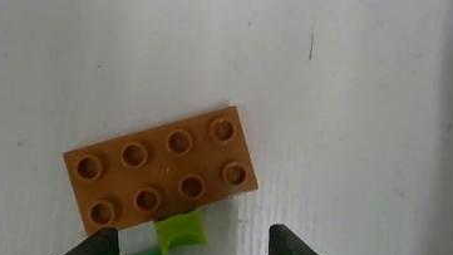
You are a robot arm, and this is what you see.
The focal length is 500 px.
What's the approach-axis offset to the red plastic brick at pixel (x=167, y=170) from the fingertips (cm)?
3.2 centimeters
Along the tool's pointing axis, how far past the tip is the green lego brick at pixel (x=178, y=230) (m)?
0.014 meters
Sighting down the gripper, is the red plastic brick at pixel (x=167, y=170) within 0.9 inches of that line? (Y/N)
Y
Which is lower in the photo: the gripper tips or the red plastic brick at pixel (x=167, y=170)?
the gripper tips
